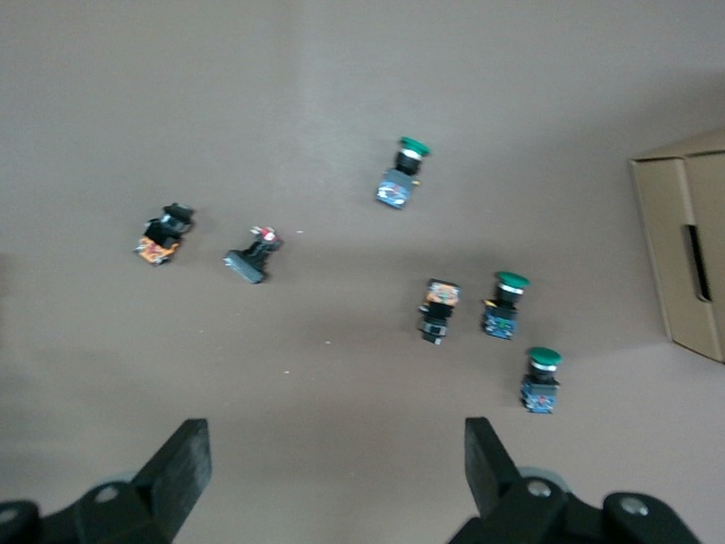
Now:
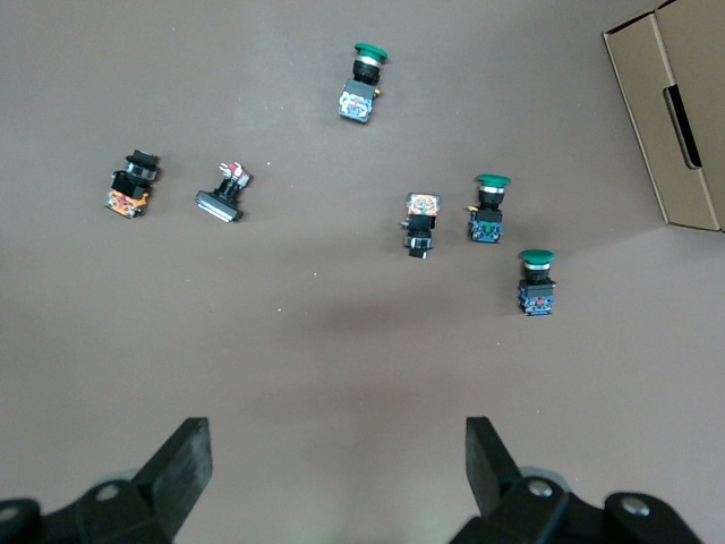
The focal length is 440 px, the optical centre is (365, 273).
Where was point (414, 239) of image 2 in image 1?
[429, 325]
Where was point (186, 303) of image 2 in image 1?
[195, 352]
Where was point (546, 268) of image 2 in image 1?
[552, 369]
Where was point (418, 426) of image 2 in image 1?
[405, 503]
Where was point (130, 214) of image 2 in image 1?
[157, 262]
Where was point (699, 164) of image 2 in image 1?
[709, 299]
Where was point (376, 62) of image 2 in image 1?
[418, 156]
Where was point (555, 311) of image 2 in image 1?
[555, 410]
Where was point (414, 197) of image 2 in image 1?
[436, 286]
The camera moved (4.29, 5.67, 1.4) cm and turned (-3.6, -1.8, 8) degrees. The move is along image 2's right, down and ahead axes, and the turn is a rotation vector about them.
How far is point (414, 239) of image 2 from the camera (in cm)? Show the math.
In image 1: (429, 325)
Lens distortion: small
With the camera's turn undone = (429, 325) rotated by (3.6, 1.8, -8) degrees = (448, 287)
Disparity in y = 287 - 239 = 48 px
Pixels from centre = 287 - 273 = 14 px
Depth = (focal length * move down - pixels from centre * move ahead) / disparity = (440 * 5.67 - 14 * 1.4) / 48 = (2494.8 - 19.6) / 48 = 2475.2 / 48 = 51.6 cm
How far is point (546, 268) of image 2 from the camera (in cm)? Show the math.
In image 1: (552, 369)
Lens distortion: small
With the camera's turn undone = (552, 369) rotated by (3.6, 1.8, -8) degrees = (576, 314)
Disparity in y = 314 - 268 = 46 px
Pixels from centre = 314 - 273 = 41 px
Depth = (focal length * move down - pixels from centre * move ahead) / disparity = (440 * 5.67 - 41 * 1.4) / 46 = (2494.8 - 57.4) / 46 = 2437.4 / 46 = 53.0 cm
